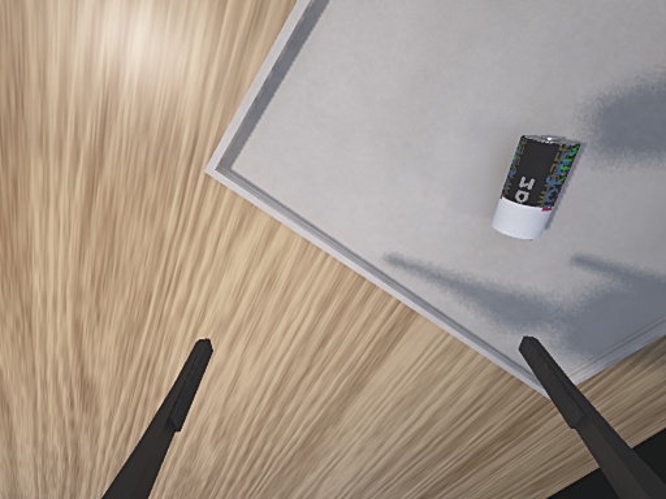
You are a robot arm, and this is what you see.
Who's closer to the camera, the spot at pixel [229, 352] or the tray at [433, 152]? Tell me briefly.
Pretty sure it's the tray at [433, 152].
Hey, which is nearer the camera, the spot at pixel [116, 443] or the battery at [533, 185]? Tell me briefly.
That's the battery at [533, 185].
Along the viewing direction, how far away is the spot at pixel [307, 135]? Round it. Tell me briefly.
Looks like 7 inches.
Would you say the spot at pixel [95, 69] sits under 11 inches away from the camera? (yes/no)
Yes
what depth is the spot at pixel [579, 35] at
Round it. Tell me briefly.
6 inches from the camera.
